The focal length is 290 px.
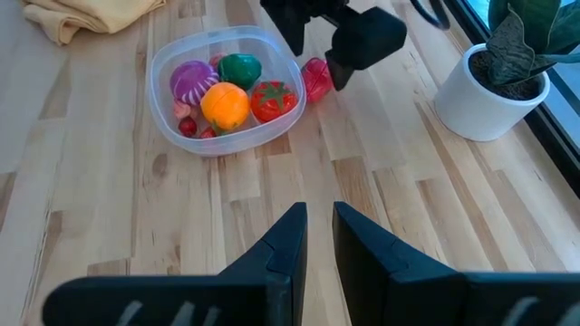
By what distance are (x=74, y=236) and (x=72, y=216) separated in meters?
0.023

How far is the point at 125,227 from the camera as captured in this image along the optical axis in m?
0.311

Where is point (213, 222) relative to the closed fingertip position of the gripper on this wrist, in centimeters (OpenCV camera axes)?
(-9.8, 4.4, 20.9)

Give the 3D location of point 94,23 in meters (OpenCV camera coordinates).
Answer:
(-0.294, -0.207, 0.428)

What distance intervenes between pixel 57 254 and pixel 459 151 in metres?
0.469

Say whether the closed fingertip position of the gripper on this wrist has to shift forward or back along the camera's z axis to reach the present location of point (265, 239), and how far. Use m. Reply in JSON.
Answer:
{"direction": "back", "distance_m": 0.034}

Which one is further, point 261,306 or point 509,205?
point 509,205

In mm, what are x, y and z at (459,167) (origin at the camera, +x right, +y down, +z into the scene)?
(205, 3, 364)

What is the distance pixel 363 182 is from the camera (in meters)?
0.349

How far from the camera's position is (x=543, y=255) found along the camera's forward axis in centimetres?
31.7

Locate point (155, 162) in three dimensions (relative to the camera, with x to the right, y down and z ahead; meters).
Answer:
(-0.165, -0.003, 0.348)

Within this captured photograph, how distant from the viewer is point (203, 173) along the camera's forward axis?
0.344 meters

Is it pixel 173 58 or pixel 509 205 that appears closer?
pixel 509 205

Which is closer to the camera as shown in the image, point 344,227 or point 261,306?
point 261,306

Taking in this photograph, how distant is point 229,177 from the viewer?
1.128 feet

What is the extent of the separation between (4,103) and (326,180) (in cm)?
42.3

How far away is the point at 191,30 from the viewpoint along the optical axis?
1.501 feet

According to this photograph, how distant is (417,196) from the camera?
343 mm

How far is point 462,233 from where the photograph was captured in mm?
325

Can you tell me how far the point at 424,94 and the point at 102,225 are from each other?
1.428ft

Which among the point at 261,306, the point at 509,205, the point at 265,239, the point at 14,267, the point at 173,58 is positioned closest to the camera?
the point at 261,306

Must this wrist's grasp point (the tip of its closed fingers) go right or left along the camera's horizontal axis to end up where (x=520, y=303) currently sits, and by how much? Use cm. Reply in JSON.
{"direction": "right", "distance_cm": 1.7}

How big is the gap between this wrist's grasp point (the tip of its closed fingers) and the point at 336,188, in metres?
0.238

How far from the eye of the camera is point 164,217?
318mm

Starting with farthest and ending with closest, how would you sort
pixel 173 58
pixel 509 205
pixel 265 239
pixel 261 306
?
pixel 173 58 > pixel 509 205 > pixel 265 239 > pixel 261 306

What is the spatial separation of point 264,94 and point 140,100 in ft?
0.587

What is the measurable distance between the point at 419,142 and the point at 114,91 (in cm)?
40.9
